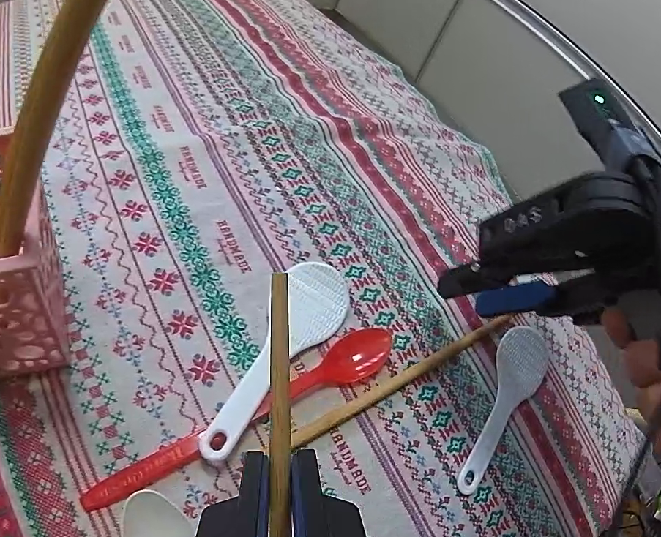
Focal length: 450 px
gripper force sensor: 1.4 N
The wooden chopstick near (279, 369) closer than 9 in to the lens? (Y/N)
Y.
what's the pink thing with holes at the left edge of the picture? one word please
basket
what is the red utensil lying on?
on the patterned cloth
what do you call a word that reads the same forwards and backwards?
it's called a palindrome.
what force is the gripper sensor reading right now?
1.4 N
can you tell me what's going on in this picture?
a gripper holds a thin wooden stick over a table with a patterned cloth, where several utensils and a pink basket sit, while another gripper reaches in from the right.
